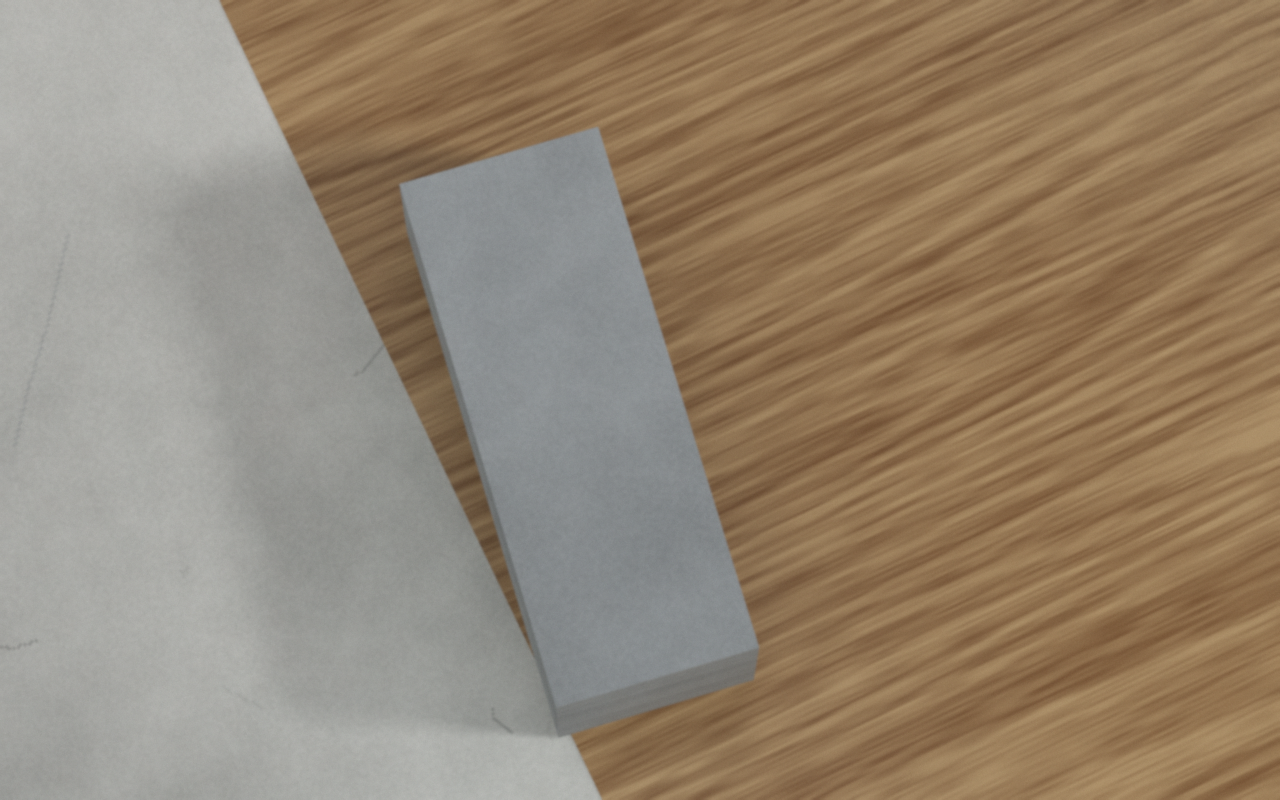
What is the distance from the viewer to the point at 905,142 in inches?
38.84

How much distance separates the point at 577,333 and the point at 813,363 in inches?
2.30

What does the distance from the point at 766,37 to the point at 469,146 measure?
0.062 metres

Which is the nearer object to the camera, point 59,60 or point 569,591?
point 569,591

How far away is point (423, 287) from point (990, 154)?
11.3 centimetres

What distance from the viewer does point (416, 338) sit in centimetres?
97.8

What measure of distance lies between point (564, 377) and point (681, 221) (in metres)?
0.058

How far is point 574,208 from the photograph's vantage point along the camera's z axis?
945 millimetres

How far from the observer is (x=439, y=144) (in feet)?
3.234

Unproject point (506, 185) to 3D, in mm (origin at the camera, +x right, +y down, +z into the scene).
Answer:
(-25, -40, 946)

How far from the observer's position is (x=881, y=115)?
38.88 inches

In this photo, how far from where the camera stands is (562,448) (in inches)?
36.82

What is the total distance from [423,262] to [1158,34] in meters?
0.156

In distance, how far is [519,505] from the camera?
0.933 metres

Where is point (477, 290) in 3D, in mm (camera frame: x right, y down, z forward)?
(-30, -20, 942)

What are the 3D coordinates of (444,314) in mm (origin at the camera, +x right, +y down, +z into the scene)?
(-36, -16, 941)

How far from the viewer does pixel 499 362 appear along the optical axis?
0.939 m

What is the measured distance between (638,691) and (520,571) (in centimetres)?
3.1

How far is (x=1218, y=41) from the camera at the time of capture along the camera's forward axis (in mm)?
991
